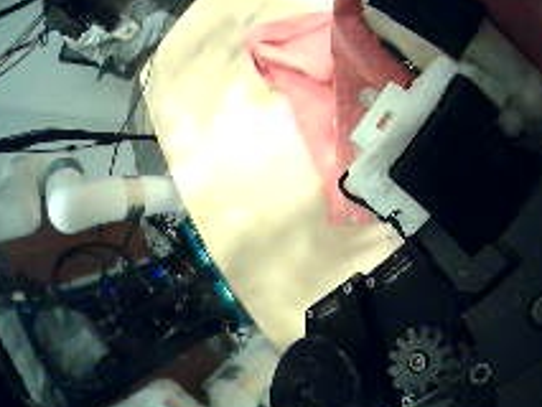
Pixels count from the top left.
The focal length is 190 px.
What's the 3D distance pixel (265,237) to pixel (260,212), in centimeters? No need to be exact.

About 5 centimeters

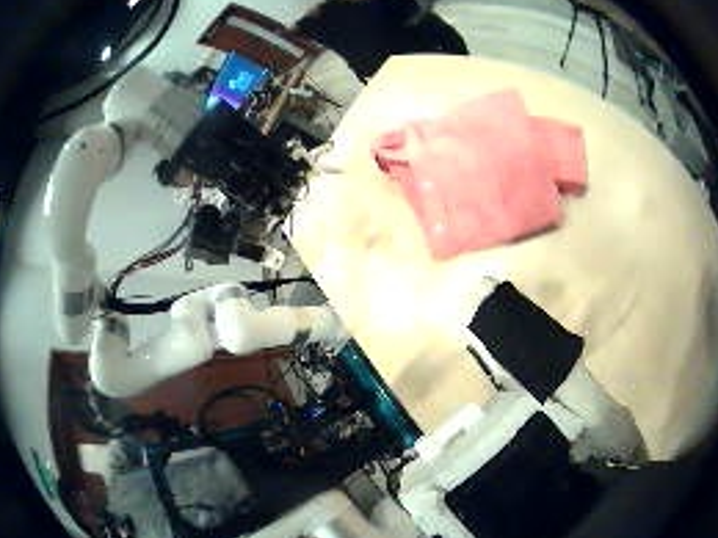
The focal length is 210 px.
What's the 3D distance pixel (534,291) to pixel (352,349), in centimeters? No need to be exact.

About 45 centimeters

